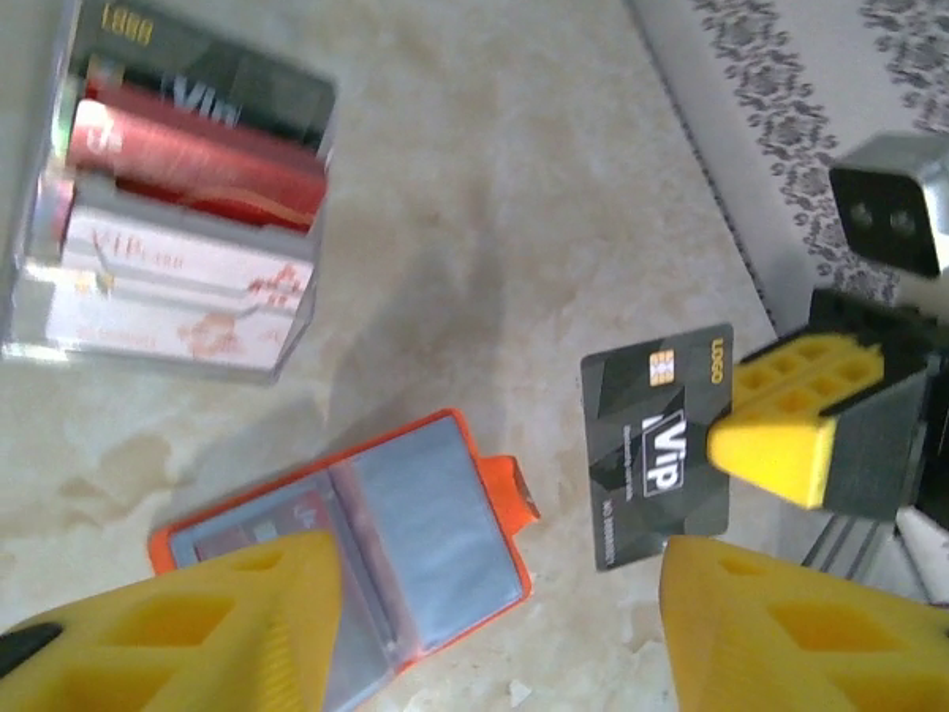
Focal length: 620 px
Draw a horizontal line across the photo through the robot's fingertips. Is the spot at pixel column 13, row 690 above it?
No.
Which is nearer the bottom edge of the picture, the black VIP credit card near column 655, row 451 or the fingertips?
The fingertips.
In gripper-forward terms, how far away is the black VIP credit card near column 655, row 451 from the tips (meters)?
0.102 m.
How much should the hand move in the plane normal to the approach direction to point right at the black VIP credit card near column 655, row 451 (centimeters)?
Right 5.2 cm, then down 5.4 cm.
